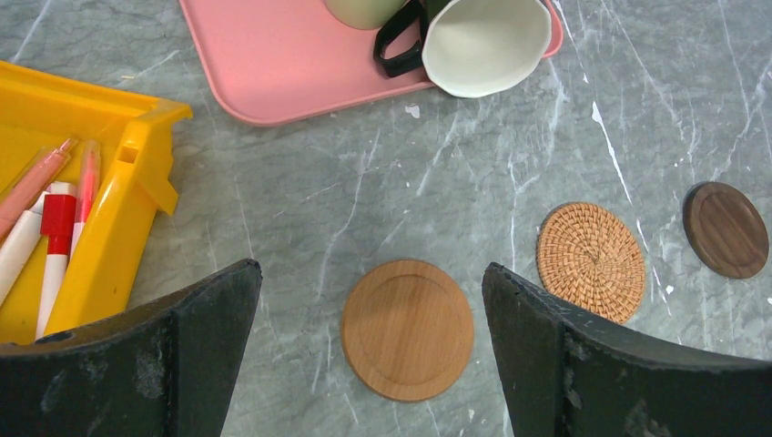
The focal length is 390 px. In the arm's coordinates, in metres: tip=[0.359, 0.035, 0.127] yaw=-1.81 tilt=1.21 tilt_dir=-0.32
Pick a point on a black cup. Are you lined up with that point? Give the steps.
Black cup: at (473, 42)
Spot straight below the gripper: (335, 301)
Gap right in the image ≈ 0.091 m
Gap up in the image ≈ 0.195 m
Image right, in the arm's axes = (cos(yaw), sin(yaw)) = (cos(-1.81), sin(-1.81)) = (-0.237, -0.972)
Image up, in the arm's axes = (-sin(yaw), cos(yaw)) = (0.972, -0.237)
Move = gap right · image right + gap up · image up = 0.091 · (-0.237, -0.972) + 0.195 · (0.972, -0.237) = (0.168, -0.135) m
Target = tip + move = (0.359, 0.035) + (0.168, -0.135) = (0.527, -0.100) m
Length of the move = √(0.168² + (-0.135)²) = 0.216 m
Lined up (within 0.02 m)? 0.216 ≥ 0.02, so no
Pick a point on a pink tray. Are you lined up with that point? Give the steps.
Pink tray: at (273, 64)
Spot straight below the gripper: (335, 301)
Gap right in the image ≈ -0.055 m
Gap up in the image ≈ 0.167 m
Image right, in the arm's axes = (cos(yaw), sin(yaw)) = (cos(-1.81), sin(-1.81)) = (-0.237, -0.972)
Image up, in the arm's axes = (-sin(yaw), cos(yaw)) = (0.972, -0.237)
Move = gap right · image right + gap up · image up = -0.055 · (-0.237, -0.972) + 0.167 · (0.972, -0.237) = (0.175, 0.014) m
Target = tip + move = (0.359, 0.035) + (0.175, 0.014) = (0.534, 0.049) m
Length of the move = √(0.175² + 0.014²) = 0.176 m
Lined up (within 0.02 m)? 0.176 ≥ 0.02, so no
